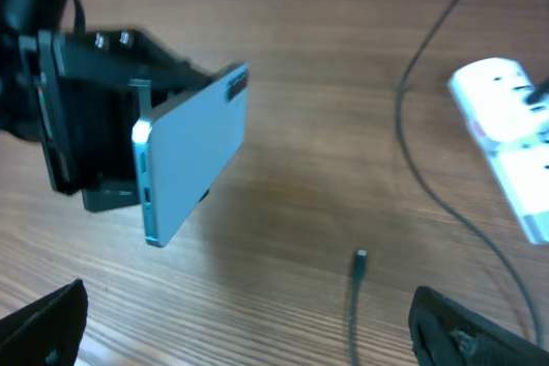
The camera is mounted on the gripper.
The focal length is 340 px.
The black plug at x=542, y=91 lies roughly 371 millimetres from the fingertips.
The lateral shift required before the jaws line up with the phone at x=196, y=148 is 29 millimetres to the left.
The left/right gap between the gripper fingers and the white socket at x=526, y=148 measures 285 millimetres to the right.
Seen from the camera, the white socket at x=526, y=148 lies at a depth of 342 millimetres.
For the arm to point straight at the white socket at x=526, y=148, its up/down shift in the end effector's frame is 43 millimetres down.
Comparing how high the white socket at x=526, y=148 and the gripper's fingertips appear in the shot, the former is higher.
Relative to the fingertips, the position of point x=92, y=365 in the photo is lower.
